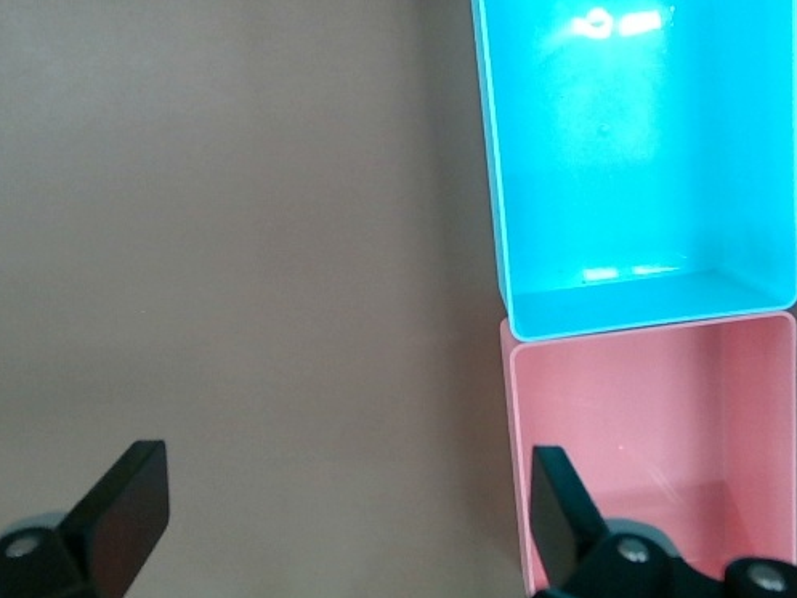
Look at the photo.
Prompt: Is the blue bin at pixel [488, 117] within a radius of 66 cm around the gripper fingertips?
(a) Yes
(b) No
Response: a

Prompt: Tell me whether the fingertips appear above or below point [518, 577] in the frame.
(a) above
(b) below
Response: a

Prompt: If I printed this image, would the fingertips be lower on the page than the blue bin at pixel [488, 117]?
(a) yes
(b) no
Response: a

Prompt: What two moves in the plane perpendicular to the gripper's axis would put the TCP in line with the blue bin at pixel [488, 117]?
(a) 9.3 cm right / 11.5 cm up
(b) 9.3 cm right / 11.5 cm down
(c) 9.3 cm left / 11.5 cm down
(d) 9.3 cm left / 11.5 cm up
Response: a

